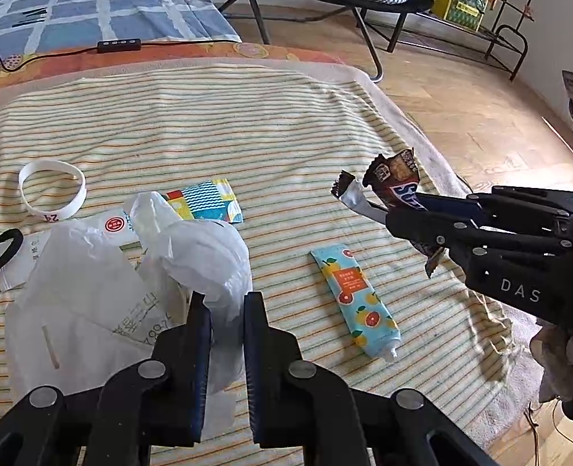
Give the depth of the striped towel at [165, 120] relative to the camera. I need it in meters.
0.326
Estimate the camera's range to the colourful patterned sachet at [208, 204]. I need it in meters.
0.266
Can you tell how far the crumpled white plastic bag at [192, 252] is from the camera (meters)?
0.112
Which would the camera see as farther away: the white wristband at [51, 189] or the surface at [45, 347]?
white wristband at [51, 189]
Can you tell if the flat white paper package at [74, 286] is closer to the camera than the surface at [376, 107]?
yep
